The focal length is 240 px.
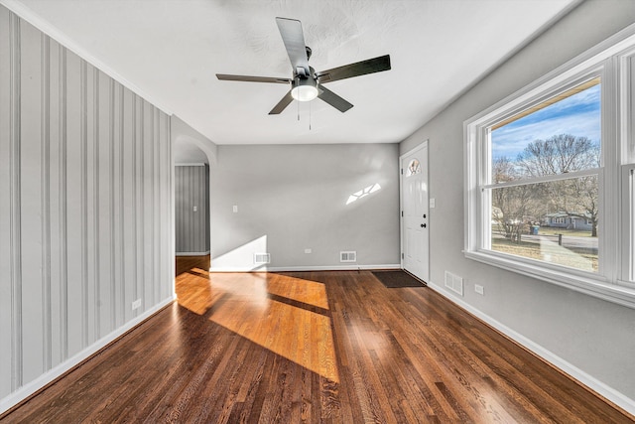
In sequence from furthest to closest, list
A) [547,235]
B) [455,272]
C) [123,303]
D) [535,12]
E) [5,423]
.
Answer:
[455,272] > [123,303] > [547,235] > [535,12] > [5,423]

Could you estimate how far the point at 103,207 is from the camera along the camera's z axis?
216cm

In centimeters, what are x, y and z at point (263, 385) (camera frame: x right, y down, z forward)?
(-36, 116, 163)

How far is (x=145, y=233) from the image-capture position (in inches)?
106

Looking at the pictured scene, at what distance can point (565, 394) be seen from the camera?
152 centimetres

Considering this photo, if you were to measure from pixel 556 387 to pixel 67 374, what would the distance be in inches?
132

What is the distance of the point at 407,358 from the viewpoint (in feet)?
6.23

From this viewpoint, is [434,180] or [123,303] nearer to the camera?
[123,303]

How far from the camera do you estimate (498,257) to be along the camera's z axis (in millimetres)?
2379

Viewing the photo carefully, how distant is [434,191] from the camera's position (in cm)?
351

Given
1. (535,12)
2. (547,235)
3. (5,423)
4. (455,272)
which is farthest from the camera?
(455,272)

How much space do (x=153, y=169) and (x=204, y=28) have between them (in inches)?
68.8

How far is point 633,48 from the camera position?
1399mm

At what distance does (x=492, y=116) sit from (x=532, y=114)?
1.15 feet

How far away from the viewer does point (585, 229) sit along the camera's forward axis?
1.69 meters

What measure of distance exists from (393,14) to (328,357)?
2.52m

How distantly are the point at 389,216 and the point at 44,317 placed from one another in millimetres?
4537

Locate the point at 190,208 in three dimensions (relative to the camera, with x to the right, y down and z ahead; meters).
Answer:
(-3.58, -0.11, 6.85)

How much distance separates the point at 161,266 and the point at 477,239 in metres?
3.69

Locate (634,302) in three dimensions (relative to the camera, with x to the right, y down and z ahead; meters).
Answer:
(1.72, 0.49, 1.33)

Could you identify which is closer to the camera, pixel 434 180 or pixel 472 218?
pixel 472 218

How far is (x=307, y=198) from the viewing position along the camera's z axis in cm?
471

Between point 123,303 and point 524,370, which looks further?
point 123,303
